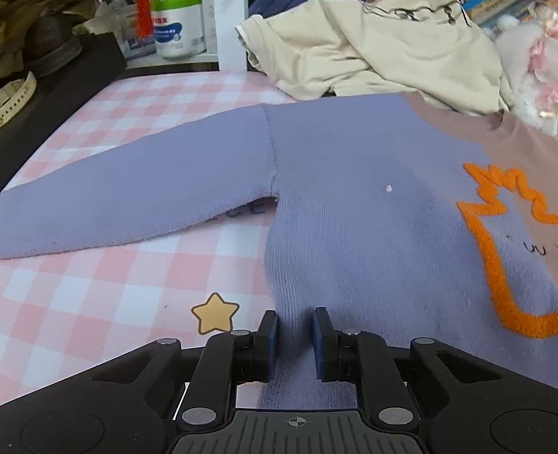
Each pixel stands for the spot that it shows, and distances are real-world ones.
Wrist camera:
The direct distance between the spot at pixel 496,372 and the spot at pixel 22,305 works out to 25.0 cm.
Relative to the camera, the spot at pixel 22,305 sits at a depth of 17.1 cm.
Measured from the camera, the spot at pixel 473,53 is 31.9 cm away.
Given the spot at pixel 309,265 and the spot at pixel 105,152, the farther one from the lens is the spot at pixel 105,152.
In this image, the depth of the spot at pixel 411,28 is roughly 33.7 cm.
